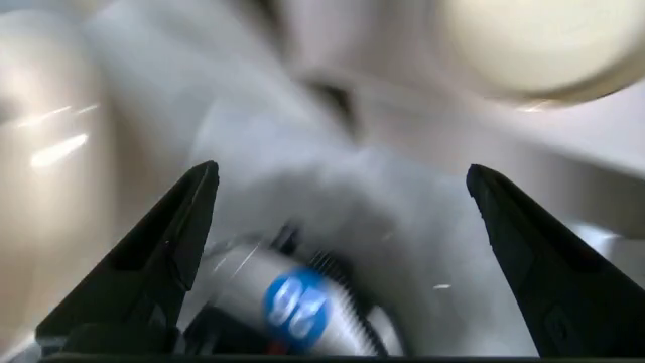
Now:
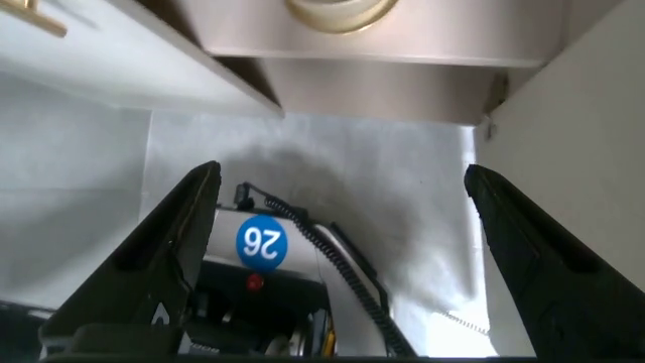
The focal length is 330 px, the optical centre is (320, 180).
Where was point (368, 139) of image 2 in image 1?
[451, 201]
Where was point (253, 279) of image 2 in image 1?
[276, 345]
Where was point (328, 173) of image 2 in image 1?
[390, 225]
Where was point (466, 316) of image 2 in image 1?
out of view
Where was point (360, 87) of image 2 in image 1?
[468, 143]
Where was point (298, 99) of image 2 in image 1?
[386, 135]
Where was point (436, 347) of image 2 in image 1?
out of view
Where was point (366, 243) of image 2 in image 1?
[412, 321]
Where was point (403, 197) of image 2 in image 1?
[475, 283]
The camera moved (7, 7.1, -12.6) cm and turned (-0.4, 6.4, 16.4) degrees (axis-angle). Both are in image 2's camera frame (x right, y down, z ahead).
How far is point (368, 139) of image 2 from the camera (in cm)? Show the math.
In image 1: (451, 201)
Lens distortion: small
Corrected for the turn = (451, 201) rotated by (0.4, -6.4, -16.4) degrees = (411, 167)
Parallax in x = 411 - 368 = 43 px
Pixels from centre = 411 - 320 = 91 px
Depth = (focal length * move right - pixels from centre * move ahead) / parallax = (330 * 7 - 91 * (-12.6)) / 43 = (2310 - (-1146.6)) / 43 = 3456.6 / 43 = 80.4 cm
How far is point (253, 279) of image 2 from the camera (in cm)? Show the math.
In image 1: (276, 345)
Lens distortion: small
Corrected for the turn = (276, 345) rotated by (0.4, -6.4, -16.4) degrees = (288, 355)
Parallax in y = 355 - 279 = 76 px
Pixels from centre = 355 - 180 = 175 px
Depth = (focal length * move down - pixels from centre * move ahead) / parallax = (330 * 7.1 - 175 * (-12.6)) / 76 = (2343 - (-2205)) / 76 = 4548 / 76 = 59.8 cm
